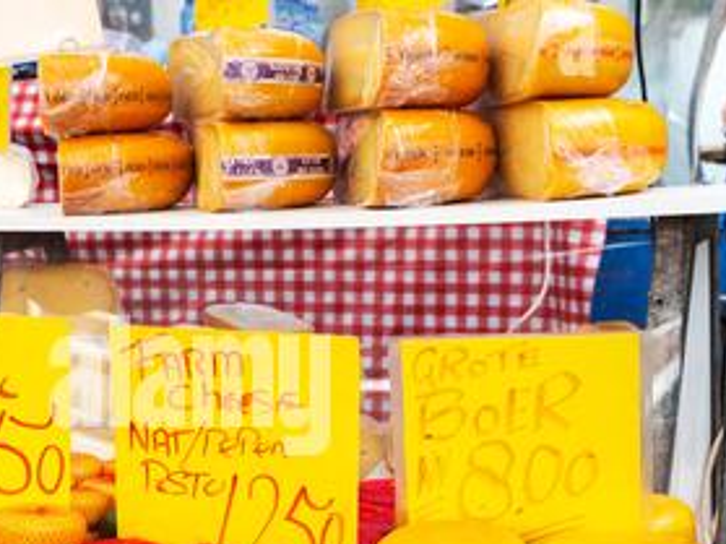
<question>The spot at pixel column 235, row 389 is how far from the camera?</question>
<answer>1.74 meters</answer>
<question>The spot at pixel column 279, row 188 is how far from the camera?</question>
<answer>1.84 meters</answer>
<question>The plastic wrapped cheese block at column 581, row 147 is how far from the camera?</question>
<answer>1.70 meters</answer>
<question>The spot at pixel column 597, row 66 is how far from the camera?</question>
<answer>1.73 meters</answer>
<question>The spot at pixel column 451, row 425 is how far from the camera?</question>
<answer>1.67 meters</answer>
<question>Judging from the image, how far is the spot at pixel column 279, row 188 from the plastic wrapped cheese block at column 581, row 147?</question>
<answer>0.32 meters</answer>
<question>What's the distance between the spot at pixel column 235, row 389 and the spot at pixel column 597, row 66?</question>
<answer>0.49 meters</answer>
